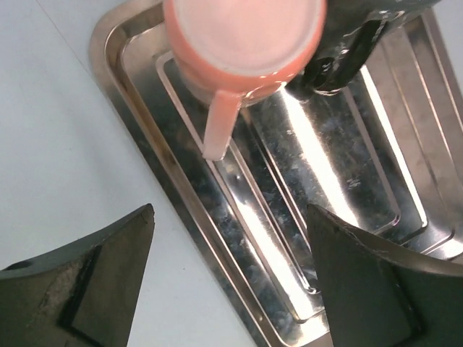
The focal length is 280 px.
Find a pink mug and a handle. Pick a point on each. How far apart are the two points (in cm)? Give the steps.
Pink mug: pixel (239, 50), depth: about 13.8 cm
Handle: pixel (226, 105), depth: about 15.7 cm
Offset in the image plane: about 2.3 cm
Depth offset = 15.7 - 13.8 = 1.9 cm
Total distance = sqrt(offset in the image plane^2 + depth offset^2) = sqrt(2.3^2 + 1.9^2) = 3.0 cm
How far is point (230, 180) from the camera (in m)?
0.24
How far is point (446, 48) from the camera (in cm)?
23.5
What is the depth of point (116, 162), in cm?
22.4
